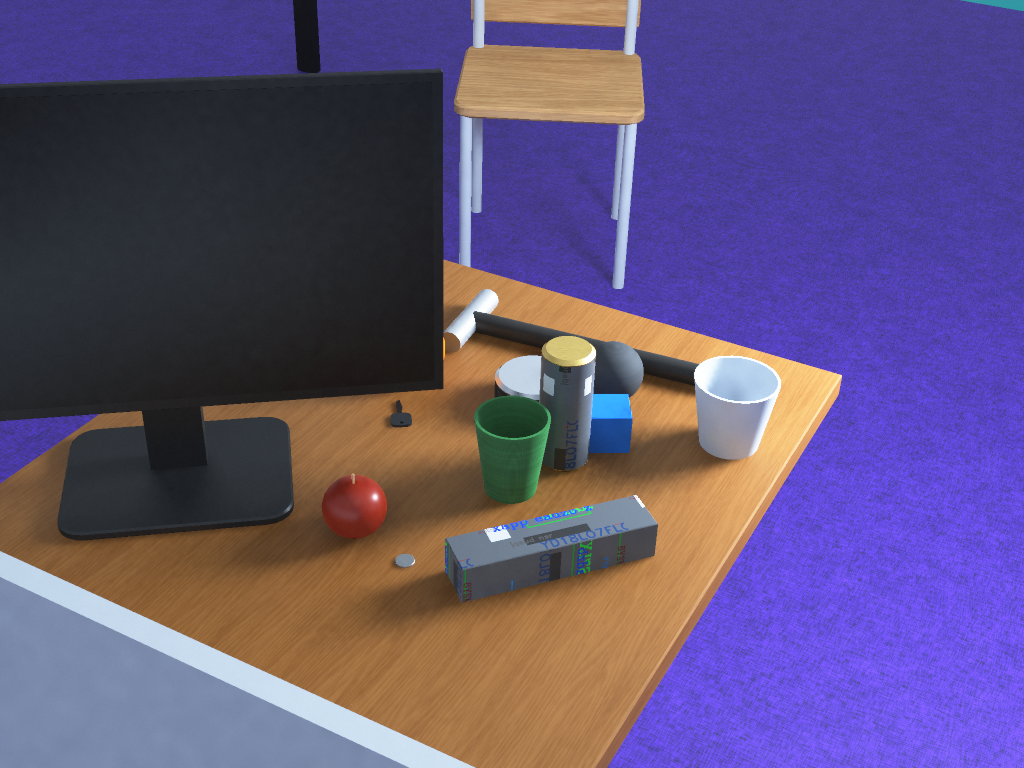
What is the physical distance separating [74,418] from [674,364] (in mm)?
1701

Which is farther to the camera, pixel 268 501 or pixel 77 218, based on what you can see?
pixel 268 501

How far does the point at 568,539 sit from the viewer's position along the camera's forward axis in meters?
1.210

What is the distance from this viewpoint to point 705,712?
216.2 centimetres

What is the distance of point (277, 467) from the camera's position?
1336 millimetres

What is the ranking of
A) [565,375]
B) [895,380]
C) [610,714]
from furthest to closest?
[895,380] > [565,375] > [610,714]

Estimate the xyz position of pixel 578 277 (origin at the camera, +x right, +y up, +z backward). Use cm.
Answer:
(16.6, 26.6, -335.0)

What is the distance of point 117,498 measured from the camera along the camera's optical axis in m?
1.288

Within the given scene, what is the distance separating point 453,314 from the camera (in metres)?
1.612

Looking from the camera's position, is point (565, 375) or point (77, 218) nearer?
point (77, 218)

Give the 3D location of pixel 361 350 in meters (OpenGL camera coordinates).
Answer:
(-0.144, 0.032, -1.280)

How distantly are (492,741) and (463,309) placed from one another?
0.674 metres

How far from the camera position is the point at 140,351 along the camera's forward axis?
48.83 inches

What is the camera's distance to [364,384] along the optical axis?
130.2cm

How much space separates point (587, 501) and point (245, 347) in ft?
1.189

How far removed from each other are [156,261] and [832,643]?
4.957 feet

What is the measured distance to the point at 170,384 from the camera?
1265mm
